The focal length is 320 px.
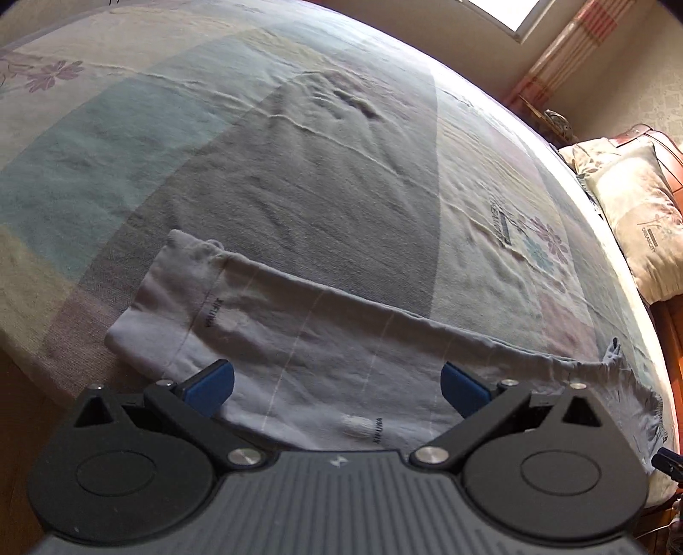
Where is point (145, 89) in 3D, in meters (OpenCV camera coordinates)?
(-0.219, -0.226, 0.261)

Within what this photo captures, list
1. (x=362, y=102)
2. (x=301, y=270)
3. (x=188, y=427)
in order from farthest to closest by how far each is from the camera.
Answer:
(x=362, y=102) → (x=301, y=270) → (x=188, y=427)

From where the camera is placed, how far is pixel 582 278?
0.465m

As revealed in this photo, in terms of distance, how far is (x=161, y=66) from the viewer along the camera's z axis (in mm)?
295

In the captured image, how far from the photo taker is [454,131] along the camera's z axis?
52.7 centimetres

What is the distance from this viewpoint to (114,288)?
0.163 m

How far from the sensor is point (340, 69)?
1.568ft

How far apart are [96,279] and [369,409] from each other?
0.191 m

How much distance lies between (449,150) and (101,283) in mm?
494

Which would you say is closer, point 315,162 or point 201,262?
point 201,262

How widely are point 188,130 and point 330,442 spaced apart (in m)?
0.287

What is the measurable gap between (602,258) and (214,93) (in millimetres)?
911

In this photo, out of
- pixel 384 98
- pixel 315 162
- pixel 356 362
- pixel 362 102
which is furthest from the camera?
pixel 384 98

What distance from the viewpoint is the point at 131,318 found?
0.471 feet

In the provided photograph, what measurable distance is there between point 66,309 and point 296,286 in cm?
15.1

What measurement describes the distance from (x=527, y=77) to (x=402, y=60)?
179.1 centimetres

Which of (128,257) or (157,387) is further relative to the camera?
(128,257)

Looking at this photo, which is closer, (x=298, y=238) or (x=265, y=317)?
(x=265, y=317)

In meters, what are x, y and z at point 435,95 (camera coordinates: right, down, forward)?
(0.233, -0.458, 0.633)

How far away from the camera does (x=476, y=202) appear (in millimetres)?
393

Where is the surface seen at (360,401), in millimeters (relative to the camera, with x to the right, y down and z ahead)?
(14, 70, 186)

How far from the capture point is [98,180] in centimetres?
18.9

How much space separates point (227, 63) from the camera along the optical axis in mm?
348
